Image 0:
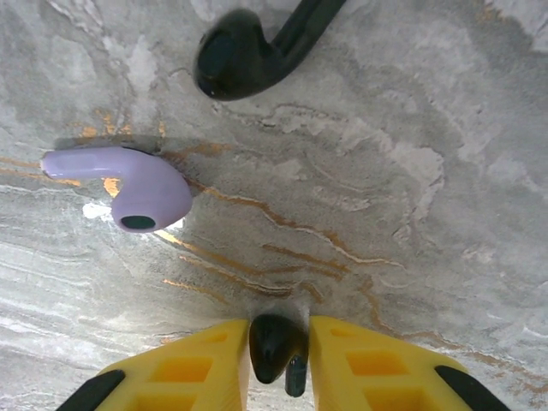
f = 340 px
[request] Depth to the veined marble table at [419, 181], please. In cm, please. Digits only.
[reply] 7.4
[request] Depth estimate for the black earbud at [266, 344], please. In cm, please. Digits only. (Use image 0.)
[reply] 8.6
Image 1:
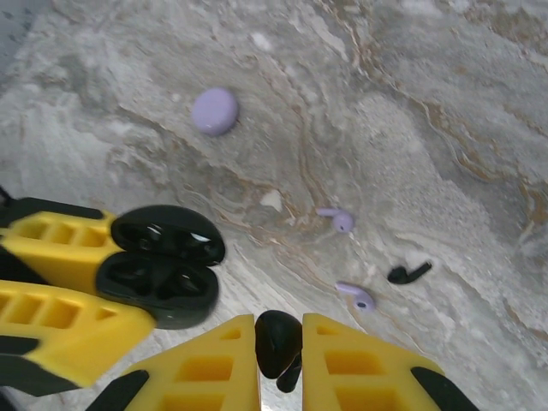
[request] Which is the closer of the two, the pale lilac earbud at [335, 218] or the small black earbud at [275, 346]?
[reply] small black earbud
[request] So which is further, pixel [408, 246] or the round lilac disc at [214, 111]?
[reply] round lilac disc at [214, 111]
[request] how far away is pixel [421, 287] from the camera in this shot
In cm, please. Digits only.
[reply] 24.2
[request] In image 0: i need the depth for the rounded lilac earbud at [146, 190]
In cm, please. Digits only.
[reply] 6.5
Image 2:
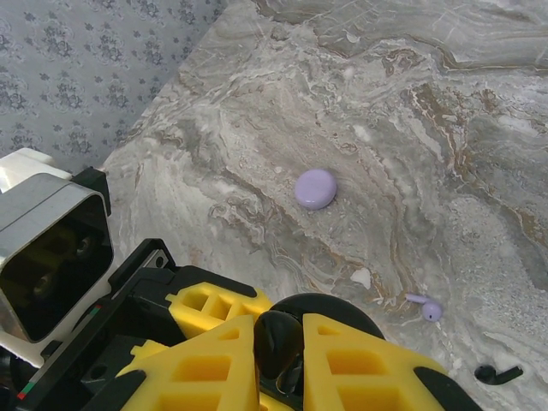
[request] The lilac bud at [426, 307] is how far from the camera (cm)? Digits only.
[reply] 28.7
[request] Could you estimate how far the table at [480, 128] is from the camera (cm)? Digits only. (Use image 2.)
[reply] 35.0
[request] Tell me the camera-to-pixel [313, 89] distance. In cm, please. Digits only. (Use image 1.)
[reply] 31.8
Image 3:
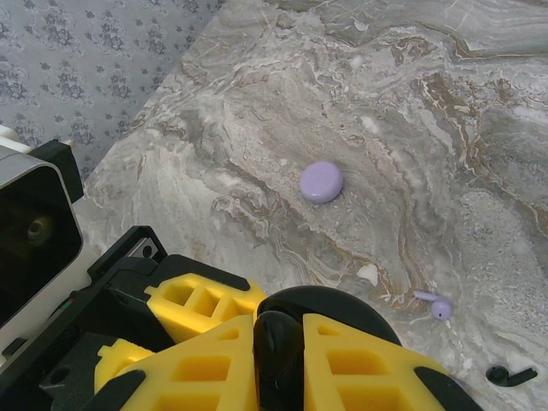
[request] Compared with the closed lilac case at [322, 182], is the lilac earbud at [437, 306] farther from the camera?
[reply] no
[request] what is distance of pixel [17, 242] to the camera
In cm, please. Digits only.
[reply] 9.6
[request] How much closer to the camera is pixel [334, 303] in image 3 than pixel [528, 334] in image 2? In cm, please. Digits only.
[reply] 15.6
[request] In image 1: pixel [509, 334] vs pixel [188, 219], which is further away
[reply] pixel [509, 334]
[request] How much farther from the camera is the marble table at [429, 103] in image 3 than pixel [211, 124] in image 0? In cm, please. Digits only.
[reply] 30.5
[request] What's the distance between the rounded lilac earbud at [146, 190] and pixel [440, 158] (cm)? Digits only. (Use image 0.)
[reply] 6.1
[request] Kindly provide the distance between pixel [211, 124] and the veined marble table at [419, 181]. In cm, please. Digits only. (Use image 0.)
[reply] 4.7
